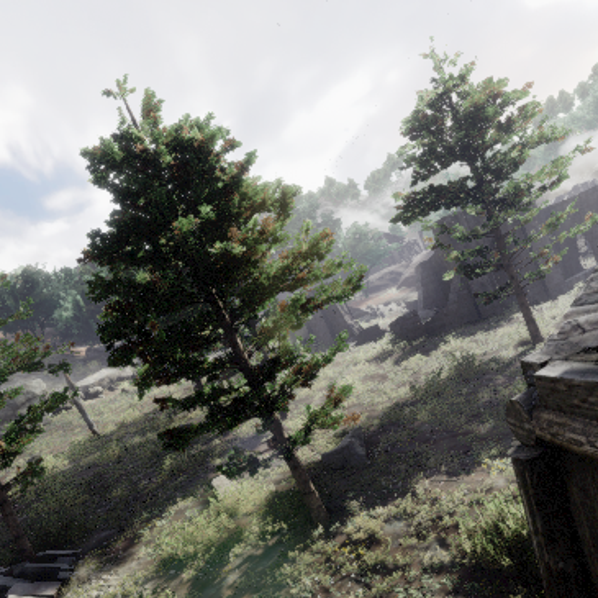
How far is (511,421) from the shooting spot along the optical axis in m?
6.03

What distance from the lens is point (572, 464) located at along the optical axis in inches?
209

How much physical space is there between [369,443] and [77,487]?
12.7 m

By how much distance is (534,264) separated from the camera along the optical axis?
3157 centimetres

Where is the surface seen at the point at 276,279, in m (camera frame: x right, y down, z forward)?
(-0.47, -0.33, 10.54)

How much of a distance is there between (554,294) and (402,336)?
9.82 m

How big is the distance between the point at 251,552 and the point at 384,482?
3.35 meters

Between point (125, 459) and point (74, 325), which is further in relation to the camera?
point (74, 325)

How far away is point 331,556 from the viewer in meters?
9.44

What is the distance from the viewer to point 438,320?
2914cm

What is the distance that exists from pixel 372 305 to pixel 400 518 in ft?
135

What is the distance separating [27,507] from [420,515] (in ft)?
58.4

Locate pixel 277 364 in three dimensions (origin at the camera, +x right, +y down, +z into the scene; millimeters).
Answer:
(-402, 1233, 9497)

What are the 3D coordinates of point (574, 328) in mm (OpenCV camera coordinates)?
(2652, 322, 5240)

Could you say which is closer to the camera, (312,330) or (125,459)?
(125,459)

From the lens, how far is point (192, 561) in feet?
36.0

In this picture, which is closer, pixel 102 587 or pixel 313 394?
pixel 102 587

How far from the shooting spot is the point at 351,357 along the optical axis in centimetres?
2854

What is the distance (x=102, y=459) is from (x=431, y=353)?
16079 millimetres

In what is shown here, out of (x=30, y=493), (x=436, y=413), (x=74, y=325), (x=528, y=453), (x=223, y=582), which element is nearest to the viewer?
(x=528, y=453)

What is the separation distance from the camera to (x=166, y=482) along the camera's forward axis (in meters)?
17.3

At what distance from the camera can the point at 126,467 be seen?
20.8 m

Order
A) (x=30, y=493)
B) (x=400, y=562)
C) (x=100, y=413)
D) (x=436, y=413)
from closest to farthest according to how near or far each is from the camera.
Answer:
(x=400, y=562) → (x=436, y=413) → (x=30, y=493) → (x=100, y=413)
